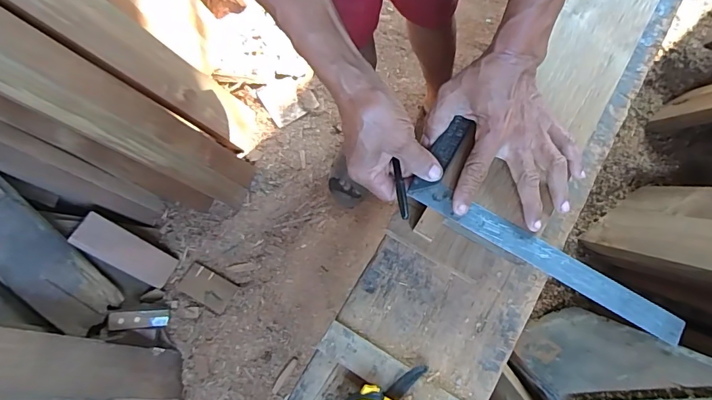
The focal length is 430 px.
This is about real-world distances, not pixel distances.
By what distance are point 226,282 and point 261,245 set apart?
0.384ft

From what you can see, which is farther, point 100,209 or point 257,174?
point 257,174

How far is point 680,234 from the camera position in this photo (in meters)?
0.718

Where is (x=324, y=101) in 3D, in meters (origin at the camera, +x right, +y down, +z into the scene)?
(-0.082, -0.272, 1.206)

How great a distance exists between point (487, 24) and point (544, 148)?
3.168 feet

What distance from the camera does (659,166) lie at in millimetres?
902

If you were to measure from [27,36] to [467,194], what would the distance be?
0.796m

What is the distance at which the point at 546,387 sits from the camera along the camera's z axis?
0.709 meters

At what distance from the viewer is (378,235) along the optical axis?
3.549 ft

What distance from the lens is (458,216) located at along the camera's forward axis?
0.428 metres

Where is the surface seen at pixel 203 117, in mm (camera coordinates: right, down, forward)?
(-352, -192, 1046)

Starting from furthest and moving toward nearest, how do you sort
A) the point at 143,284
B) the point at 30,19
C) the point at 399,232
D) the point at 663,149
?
the point at 143,284, the point at 663,149, the point at 30,19, the point at 399,232

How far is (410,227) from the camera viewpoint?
0.462m

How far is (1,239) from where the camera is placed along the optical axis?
34.32 inches

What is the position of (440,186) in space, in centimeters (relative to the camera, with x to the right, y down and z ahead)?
(8.7, -1.4, 43.5)

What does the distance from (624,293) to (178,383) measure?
35.56 inches

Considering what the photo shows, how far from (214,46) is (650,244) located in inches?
45.72

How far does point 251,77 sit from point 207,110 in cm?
21.8

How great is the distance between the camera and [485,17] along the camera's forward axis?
1.246 m

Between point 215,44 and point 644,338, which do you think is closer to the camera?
point 644,338

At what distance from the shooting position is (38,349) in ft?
2.528

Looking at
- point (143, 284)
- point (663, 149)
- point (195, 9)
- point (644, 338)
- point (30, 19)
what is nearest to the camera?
point (644, 338)

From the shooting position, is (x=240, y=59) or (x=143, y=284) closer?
(x=143, y=284)
